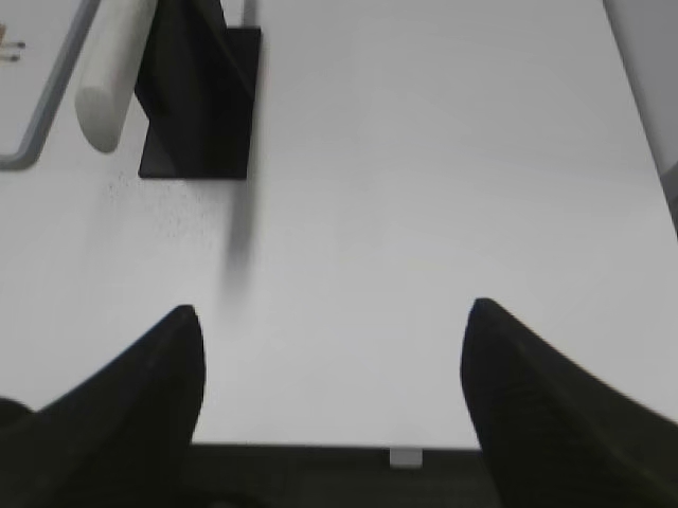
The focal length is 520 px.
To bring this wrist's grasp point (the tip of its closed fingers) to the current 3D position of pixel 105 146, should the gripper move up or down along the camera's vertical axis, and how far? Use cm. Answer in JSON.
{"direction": "up", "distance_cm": 6.6}

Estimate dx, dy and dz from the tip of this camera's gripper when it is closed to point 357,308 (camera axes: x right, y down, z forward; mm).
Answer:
(12, 22, 215)

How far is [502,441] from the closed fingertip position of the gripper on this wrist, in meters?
0.041

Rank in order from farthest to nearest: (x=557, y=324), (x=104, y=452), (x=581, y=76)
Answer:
(x=581, y=76) > (x=557, y=324) > (x=104, y=452)

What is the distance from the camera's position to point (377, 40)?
44.5 cm

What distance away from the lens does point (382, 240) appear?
1.174ft

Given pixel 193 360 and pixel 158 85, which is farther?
pixel 158 85

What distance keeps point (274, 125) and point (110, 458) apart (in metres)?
0.350

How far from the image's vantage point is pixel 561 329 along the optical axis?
1.084 ft

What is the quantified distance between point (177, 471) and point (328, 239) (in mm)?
259

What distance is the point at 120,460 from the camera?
3.06 inches

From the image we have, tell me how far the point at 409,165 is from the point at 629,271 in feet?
0.539

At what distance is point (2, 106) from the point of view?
0.408 meters

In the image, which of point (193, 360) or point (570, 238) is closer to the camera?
point (193, 360)

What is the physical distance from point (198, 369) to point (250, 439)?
8.17 inches

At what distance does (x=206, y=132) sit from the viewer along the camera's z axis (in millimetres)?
376

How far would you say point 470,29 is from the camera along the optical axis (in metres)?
0.450

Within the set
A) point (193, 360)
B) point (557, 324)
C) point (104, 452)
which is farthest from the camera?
point (557, 324)

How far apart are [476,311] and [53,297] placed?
1.037ft

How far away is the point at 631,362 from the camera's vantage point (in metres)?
0.322

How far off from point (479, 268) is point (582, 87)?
18.6 centimetres

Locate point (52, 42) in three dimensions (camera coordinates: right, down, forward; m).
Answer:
(-0.242, -0.161, 0.440)

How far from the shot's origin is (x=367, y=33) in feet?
1.473

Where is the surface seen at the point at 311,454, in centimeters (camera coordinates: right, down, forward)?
(-1.7, 12.7, 30.2)

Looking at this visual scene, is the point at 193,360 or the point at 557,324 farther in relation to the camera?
the point at 557,324

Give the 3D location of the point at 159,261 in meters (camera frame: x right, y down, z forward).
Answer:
(-0.123, 0.018, 0.352)

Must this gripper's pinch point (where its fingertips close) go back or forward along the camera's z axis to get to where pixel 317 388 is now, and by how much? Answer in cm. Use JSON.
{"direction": "forward", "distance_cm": 19.3}
